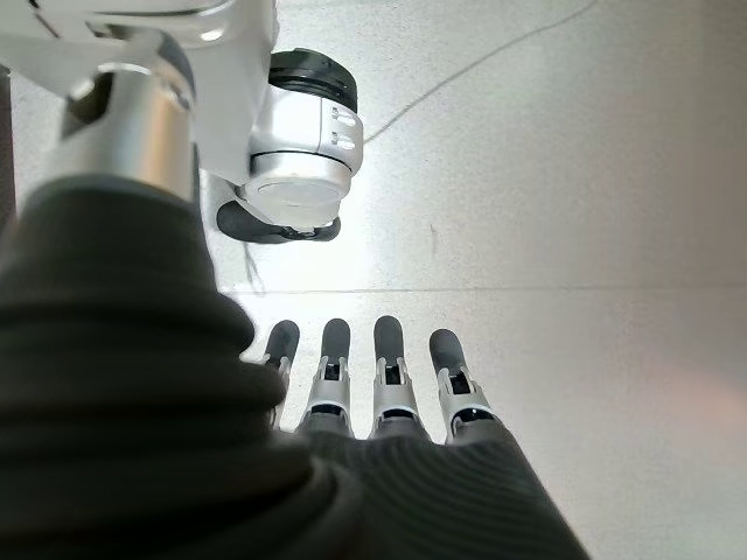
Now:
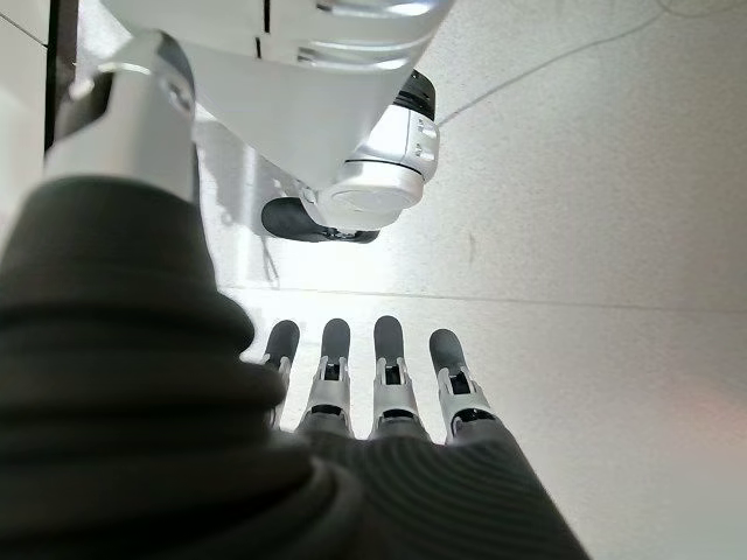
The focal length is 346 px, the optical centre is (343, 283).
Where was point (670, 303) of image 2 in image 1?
[630, 281]
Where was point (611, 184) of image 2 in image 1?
[563, 169]
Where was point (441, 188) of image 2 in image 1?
[399, 182]
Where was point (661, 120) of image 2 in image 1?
[607, 103]
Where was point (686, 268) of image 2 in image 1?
[643, 246]
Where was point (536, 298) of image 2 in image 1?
[500, 284]
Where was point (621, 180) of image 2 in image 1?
[573, 163]
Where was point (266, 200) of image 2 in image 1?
[220, 203]
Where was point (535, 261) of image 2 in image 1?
[496, 249]
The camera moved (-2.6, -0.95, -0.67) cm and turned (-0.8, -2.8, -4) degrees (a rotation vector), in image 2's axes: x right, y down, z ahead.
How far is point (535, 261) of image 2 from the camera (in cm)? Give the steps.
Match in image 1: (496, 249)
Lens distortion: small
Corrected for the turn = (496, 249) rotated by (0.8, 2.8, 4) degrees = (519, 255)
Parallax in x = 519 - 535 = -16 px
Pixels from centre = 519 - 343 = 176 px
Depth = (focal length * move right - pixels from centre * move ahead) / parallax = (346 * (-2.6) - 176 * (-0.67)) / (-16) = (-899.6 - (-117.92)) / (-16) = -781.68 / (-16) = 48.9 cm
